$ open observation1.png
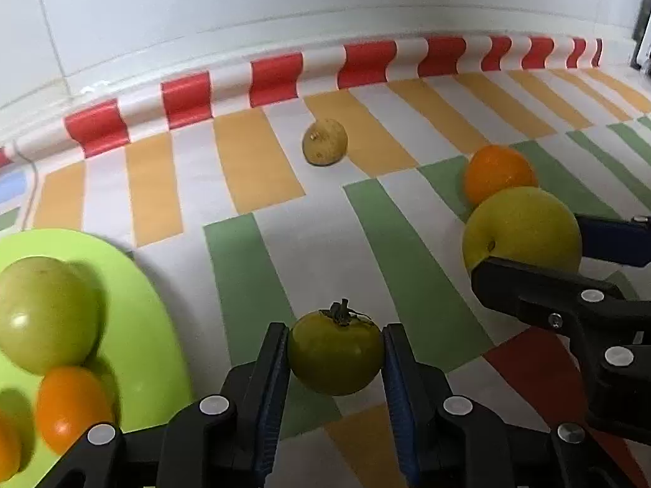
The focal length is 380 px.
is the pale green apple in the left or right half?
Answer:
right
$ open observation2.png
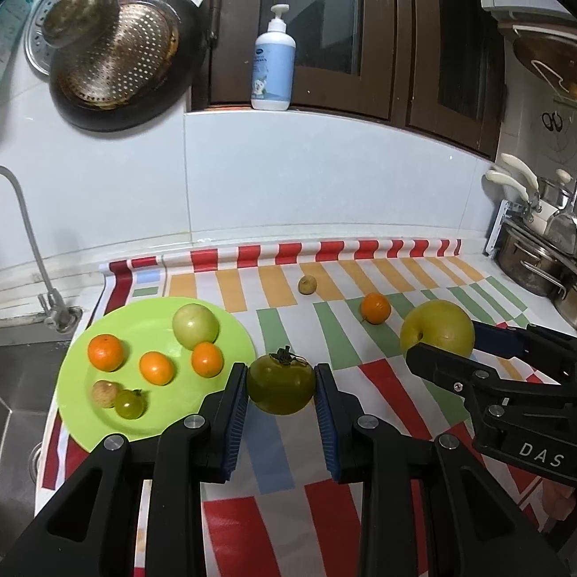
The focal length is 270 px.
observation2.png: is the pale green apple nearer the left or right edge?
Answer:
left
